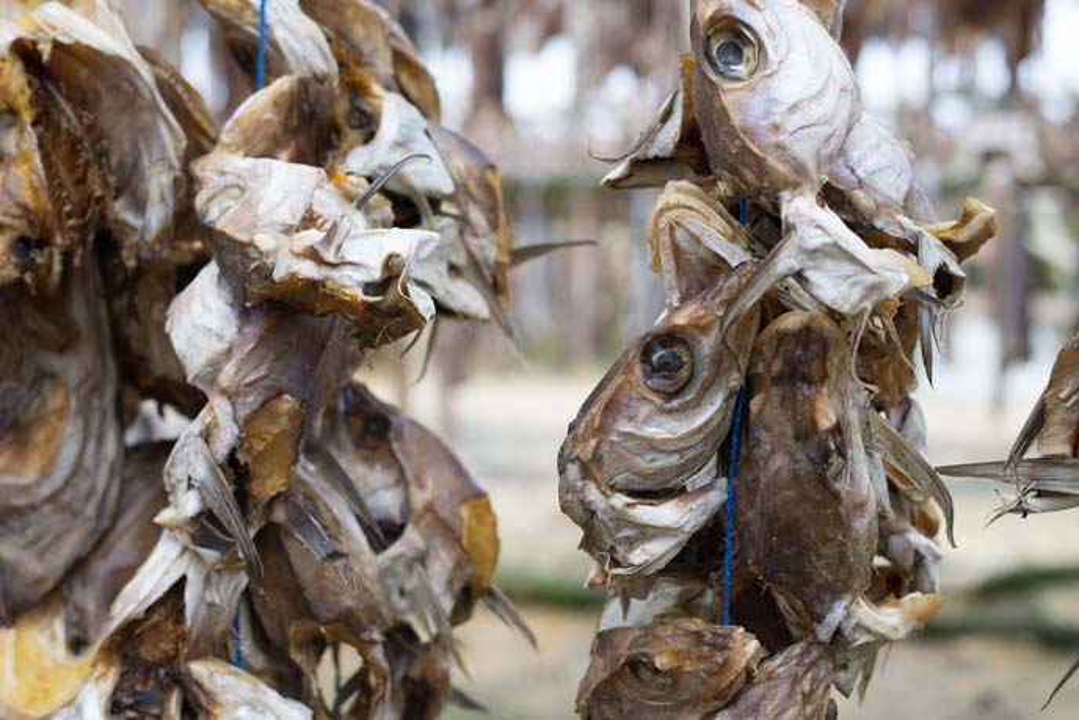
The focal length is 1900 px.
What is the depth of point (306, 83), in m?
1.302
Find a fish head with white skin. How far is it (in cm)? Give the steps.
Pixel: (659, 435)
Edges: (603, 557), (741, 265)
Apparent size = √((741 − 603)² + (557 − 265)²) = 323 px
Real size ≈ 18.9 cm
Depth = focal length × real size ÷ apparent size = 1900 × 18.9 ÷ 323 = 111.2 cm
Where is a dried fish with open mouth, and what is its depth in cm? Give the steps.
Pixel: (817, 479)
Edges: (786, 316), (830, 639)
Apparent size = √((830 − 786)² + (639 − 316)²) = 326 px
Real size ≈ 19.1 cm
Depth = focal length × real size ÷ apparent size = 1900 × 19.1 ÷ 326 = 111.3 cm
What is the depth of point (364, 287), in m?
1.152
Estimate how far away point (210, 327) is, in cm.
121.4
